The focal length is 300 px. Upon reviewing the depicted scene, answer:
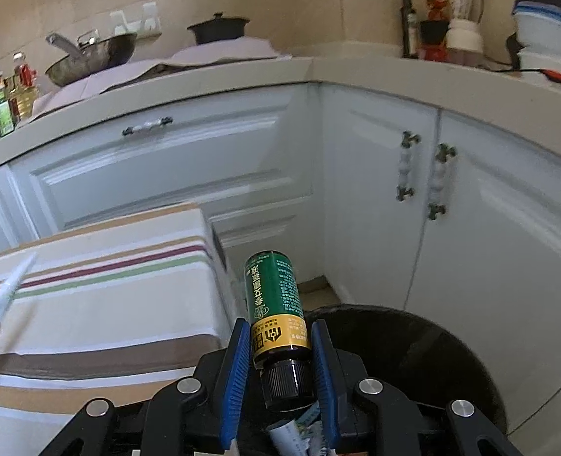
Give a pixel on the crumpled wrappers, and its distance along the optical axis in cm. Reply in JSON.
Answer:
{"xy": [309, 453], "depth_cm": 30.6}

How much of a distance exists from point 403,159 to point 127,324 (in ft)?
1.412

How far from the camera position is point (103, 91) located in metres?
0.571

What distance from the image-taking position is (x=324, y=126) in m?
0.741

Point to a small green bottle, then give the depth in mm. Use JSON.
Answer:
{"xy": [275, 310], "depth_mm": 115}

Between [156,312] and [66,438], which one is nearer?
[66,438]

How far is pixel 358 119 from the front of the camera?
1.923ft

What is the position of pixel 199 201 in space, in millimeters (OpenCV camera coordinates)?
(-207, -69, 764)

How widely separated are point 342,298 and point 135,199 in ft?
2.165

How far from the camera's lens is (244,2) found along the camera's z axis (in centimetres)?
97.3

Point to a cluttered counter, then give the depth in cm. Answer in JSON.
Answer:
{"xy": [230, 79], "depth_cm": 62.2}

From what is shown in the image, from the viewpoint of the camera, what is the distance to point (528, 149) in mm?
245

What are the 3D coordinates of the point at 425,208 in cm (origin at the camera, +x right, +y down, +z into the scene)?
(23.5, -3.5, 45.5)

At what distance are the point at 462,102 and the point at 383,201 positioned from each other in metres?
0.298

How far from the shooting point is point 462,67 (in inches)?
10.91

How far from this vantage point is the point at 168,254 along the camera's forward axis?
311mm

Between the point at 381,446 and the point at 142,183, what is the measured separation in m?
0.745

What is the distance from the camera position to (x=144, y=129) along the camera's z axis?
0.606 metres

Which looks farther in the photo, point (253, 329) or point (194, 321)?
point (194, 321)

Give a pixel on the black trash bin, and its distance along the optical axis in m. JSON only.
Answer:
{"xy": [452, 355], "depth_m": 0.258}
